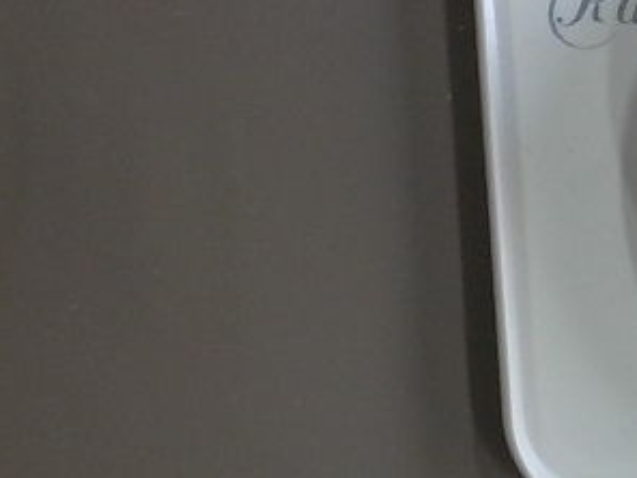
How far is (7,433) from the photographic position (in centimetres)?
29.1

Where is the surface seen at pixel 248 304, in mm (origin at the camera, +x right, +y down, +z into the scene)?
(-20, 20, 305)

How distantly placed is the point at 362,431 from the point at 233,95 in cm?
11.0

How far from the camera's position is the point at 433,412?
310 mm

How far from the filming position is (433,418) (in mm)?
310

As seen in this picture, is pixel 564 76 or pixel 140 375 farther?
pixel 564 76

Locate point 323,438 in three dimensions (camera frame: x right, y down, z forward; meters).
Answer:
(0.002, 0.060, 0.304)

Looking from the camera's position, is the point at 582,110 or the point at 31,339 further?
the point at 582,110

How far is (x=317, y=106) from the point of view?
0.32m

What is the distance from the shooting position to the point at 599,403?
0.32 meters

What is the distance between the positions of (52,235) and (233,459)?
83 millimetres

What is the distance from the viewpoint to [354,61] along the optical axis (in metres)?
0.32

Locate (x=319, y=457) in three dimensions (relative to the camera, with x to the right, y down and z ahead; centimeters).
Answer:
(0.1, 6.5, 30.4)

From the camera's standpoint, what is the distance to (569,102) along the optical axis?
1.078 feet

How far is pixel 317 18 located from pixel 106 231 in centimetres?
9.2

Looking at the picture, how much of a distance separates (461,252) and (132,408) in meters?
0.11

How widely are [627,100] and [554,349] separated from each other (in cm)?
9.0

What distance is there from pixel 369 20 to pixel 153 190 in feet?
0.28

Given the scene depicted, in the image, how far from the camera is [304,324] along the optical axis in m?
0.31

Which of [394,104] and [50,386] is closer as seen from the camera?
[50,386]

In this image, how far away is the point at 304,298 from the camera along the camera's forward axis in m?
0.31
